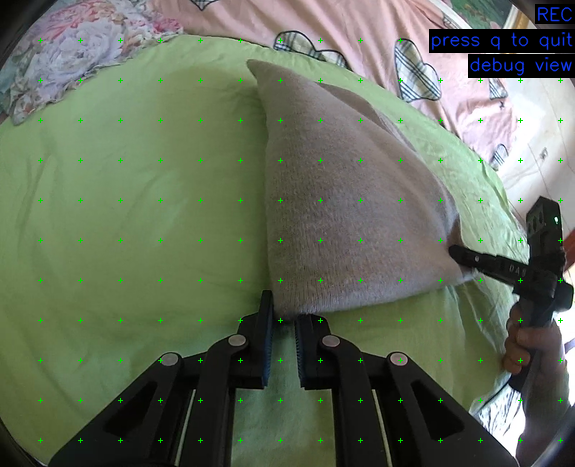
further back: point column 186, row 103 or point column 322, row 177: point column 186, row 103
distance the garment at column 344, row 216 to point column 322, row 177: 0.027 m
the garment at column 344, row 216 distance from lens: 0.123 m
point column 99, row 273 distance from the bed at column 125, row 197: 0.057 m
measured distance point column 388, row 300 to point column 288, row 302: 0.069 m
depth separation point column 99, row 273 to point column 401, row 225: 0.048 m
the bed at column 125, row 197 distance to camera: 0.124 m
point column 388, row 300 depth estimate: 0.128 m
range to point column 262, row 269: 0.132 m
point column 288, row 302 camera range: 0.105 m
